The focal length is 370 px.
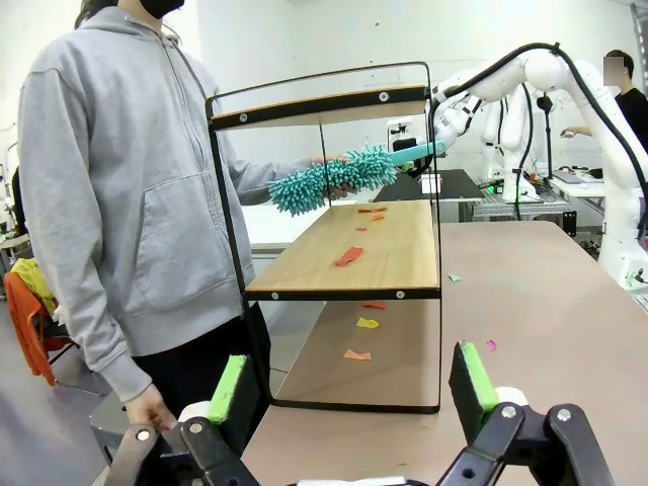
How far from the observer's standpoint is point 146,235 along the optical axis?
1.558 feet

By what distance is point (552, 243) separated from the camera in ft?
2.687

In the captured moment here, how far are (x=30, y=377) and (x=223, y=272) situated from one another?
7.787 ft

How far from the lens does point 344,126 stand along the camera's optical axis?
3.458 metres

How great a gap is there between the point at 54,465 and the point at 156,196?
1.630 meters

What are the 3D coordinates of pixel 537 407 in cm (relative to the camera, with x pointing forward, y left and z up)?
(34.6, -24.6, -18.3)

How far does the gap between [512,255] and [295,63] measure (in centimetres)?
321.8

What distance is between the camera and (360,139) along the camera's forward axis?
3467 millimetres

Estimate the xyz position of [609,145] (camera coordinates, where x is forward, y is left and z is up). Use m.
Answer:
(0.689, -0.708, 0.258)

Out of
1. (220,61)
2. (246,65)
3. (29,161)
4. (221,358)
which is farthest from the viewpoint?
(246,65)

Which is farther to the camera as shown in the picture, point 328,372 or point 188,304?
point 188,304

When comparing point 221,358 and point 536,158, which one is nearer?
point 221,358

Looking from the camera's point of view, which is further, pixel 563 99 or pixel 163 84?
pixel 563 99

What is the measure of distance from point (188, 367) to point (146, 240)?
0.233m

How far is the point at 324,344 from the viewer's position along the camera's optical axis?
553 millimetres

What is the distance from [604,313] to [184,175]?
722 mm

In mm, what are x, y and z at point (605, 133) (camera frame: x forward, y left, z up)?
(680, -694, 286)

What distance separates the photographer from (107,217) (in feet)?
1.445

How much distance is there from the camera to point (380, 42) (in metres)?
3.095

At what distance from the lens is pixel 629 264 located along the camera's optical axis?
74.1cm

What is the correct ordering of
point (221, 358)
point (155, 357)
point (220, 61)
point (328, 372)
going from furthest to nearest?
1. point (220, 61)
2. point (221, 358)
3. point (155, 357)
4. point (328, 372)

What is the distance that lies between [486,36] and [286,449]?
145.85 inches

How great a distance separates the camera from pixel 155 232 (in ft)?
1.584
